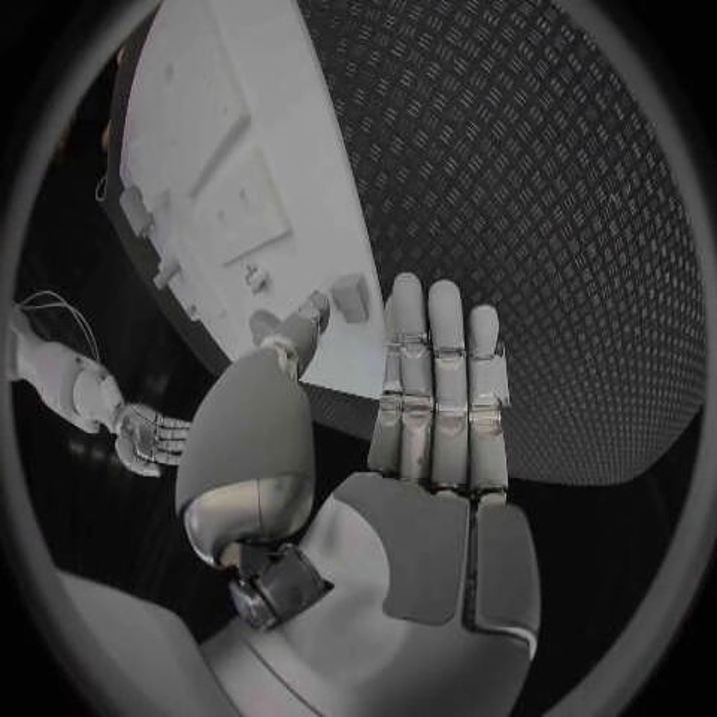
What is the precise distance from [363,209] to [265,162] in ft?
0.227

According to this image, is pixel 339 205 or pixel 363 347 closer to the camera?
pixel 339 205

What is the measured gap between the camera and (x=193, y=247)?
180mm

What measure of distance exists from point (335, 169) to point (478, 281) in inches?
3.78

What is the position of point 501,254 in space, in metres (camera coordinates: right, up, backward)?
(0.076, 0.045, -0.089)

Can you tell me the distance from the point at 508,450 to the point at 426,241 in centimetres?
21.8

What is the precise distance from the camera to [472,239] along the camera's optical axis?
92 millimetres

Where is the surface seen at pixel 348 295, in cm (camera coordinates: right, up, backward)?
(-0.8, 3.3, -13.2)

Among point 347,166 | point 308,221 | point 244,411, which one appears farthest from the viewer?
point 308,221

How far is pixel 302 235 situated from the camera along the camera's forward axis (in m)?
0.127

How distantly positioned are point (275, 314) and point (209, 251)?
0.317ft

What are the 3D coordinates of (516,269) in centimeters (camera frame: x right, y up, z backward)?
(8.7, 3.9, -9.0)

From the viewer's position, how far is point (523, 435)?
0.554 ft

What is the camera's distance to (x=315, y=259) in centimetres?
13.7

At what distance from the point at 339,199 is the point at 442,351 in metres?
0.089

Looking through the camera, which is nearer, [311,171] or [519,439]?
[311,171]

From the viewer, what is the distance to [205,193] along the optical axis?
0.412 feet

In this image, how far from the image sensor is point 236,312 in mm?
237

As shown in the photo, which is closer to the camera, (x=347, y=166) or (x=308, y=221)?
(x=347, y=166)

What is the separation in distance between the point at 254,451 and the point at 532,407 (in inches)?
8.15

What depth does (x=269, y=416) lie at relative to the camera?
61mm

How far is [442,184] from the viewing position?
81mm

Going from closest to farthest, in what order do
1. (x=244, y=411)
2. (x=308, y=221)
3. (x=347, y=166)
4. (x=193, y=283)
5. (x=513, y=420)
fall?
(x=244, y=411)
(x=347, y=166)
(x=308, y=221)
(x=513, y=420)
(x=193, y=283)
